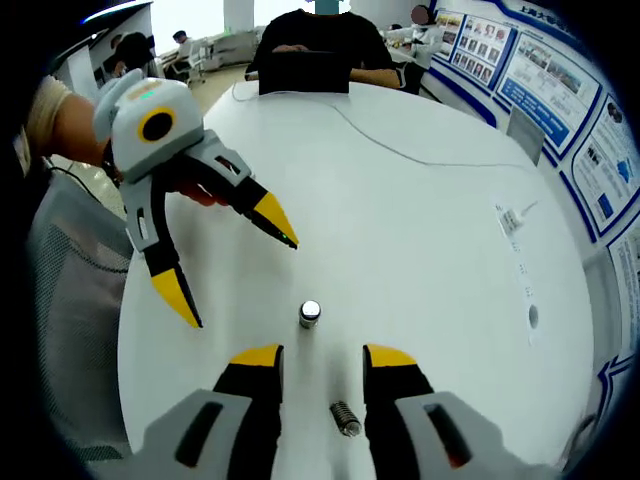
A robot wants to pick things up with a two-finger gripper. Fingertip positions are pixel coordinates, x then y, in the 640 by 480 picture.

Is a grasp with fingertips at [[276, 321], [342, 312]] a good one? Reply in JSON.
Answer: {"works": true}

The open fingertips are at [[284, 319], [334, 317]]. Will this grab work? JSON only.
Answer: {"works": true}

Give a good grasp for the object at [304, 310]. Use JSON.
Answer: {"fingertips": [[287, 311], [330, 320]]}

